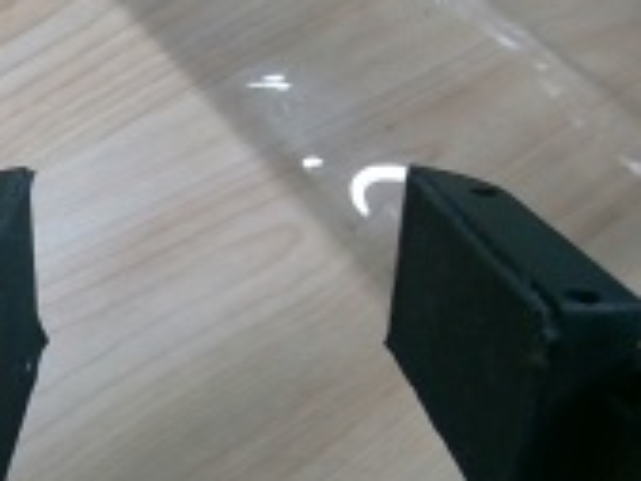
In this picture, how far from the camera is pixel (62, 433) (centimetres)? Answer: approximately 15.2cm
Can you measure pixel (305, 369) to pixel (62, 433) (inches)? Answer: approximately 2.1in
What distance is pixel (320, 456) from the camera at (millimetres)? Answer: approximately 164mm
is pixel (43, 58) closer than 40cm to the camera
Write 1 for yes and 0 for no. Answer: 1
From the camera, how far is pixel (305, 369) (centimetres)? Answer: approximately 17.5cm
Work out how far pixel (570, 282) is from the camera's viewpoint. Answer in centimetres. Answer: approximately 8.8cm
